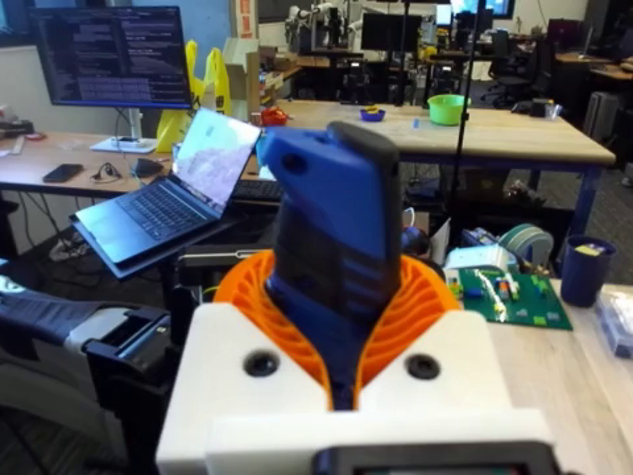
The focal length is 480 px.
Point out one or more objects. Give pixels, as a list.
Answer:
- screwdriver (329, 251)

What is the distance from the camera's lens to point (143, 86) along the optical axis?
1.843 meters

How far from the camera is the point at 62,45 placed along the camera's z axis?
6.080 ft

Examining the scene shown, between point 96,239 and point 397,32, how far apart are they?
4.251m

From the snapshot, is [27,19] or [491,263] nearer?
[491,263]

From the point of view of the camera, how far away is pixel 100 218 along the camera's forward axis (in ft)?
3.666

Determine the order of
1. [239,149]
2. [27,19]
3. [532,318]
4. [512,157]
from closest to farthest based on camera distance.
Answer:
[532,318] < [239,149] < [512,157] < [27,19]

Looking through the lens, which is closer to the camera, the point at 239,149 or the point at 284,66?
the point at 239,149

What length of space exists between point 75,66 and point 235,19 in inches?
47.29

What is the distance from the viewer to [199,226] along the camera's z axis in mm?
1048

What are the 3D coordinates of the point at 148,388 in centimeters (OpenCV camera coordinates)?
(-12.4, 11.2, 36.1)

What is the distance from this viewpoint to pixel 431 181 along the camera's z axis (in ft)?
9.861

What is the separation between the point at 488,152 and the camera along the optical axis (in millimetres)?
2003

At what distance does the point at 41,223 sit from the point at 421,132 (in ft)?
7.001

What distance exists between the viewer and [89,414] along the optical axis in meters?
0.434

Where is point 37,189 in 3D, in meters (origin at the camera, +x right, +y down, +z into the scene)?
(-0.927, -0.161, 1.623)

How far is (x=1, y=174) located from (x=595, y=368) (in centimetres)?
186.9

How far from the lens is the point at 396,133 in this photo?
2.227 metres
